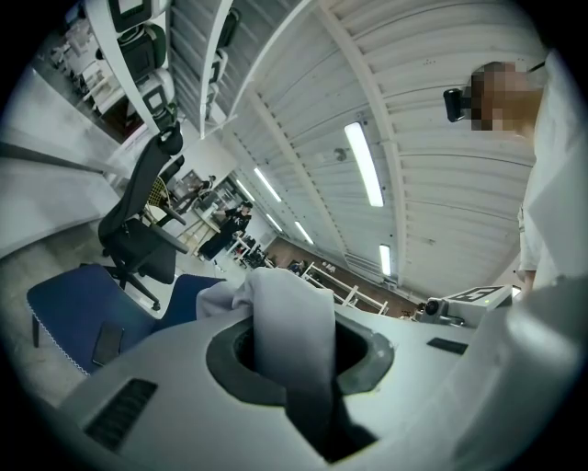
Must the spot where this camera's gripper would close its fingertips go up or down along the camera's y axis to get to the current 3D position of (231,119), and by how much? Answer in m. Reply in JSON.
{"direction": "up", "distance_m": 1.572}

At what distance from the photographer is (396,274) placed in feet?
10.82

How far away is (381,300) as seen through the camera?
3494mm

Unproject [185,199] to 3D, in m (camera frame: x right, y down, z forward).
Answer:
(-3.330, -1.044, 3.440)

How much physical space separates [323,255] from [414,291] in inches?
126.10

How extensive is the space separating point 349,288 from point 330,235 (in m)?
1.77

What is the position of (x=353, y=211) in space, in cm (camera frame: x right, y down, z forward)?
(125.3, -50.6, 291.3)

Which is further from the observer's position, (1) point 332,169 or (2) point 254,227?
(2) point 254,227

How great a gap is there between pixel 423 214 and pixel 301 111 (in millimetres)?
2527

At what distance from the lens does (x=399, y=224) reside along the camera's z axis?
2017mm

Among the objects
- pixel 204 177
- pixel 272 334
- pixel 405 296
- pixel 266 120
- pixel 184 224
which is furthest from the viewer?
pixel 204 177

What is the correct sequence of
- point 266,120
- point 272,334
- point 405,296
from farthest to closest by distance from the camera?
point 405,296 > point 266,120 > point 272,334

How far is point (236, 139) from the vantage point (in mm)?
3594

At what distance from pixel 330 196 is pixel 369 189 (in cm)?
139.7

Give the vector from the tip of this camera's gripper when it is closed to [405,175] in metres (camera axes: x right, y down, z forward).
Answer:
(1.482, -0.857, 1.415)

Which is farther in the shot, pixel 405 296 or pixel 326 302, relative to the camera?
pixel 405 296

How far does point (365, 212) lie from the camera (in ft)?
8.80

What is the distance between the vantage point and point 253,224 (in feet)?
14.87

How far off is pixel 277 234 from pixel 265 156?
2.61 meters

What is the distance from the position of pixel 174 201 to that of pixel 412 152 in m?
5.60

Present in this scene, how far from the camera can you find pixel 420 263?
2.41 m

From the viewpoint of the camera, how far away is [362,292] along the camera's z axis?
387.4cm

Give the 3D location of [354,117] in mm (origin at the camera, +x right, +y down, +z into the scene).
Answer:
(753, -1525, 1418)

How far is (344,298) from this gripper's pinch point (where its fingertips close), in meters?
4.47

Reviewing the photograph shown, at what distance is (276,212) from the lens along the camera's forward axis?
4919 mm

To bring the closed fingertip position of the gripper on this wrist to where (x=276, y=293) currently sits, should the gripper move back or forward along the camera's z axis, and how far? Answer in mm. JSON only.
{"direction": "back", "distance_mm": 33}

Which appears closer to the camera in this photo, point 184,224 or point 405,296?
point 184,224
